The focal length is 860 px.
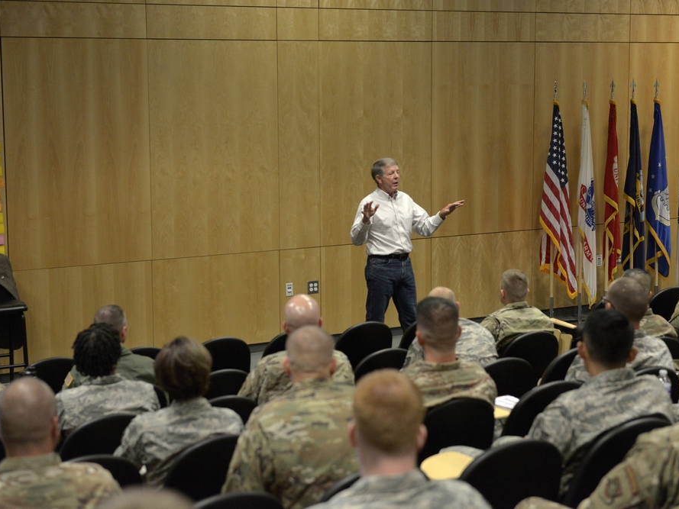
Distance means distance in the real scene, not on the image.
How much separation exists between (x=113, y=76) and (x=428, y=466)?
5.28 m

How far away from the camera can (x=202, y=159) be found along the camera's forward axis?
7881 mm

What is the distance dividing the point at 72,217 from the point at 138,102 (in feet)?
3.76

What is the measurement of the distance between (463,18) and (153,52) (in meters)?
3.20

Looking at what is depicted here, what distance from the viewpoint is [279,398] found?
3.13 m

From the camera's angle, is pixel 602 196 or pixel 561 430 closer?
pixel 561 430

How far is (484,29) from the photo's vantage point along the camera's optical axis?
8921 mm

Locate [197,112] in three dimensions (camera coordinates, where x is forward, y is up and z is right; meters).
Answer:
(7.82, 1.28, -1.28)

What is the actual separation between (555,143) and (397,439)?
7310mm

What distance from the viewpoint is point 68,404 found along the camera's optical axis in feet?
12.7

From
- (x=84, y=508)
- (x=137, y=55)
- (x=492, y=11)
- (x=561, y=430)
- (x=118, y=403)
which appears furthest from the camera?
(x=492, y=11)

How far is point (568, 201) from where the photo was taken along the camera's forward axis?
919 cm

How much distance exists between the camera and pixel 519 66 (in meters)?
9.09

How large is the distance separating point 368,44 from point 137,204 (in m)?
2.73

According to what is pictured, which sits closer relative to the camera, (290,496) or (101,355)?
(290,496)

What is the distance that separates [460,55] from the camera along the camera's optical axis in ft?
29.0

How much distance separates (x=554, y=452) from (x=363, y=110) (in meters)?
5.81

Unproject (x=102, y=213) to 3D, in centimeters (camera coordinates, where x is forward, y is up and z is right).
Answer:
(757, 36, -206)

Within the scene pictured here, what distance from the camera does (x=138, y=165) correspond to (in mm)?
7648

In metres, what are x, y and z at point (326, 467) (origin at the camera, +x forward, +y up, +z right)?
(2.97, -0.73, -0.04)

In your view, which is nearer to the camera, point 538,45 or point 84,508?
point 84,508

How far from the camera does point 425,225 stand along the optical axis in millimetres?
7563

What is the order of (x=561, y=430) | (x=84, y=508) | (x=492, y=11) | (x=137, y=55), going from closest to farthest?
1. (x=84, y=508)
2. (x=561, y=430)
3. (x=137, y=55)
4. (x=492, y=11)
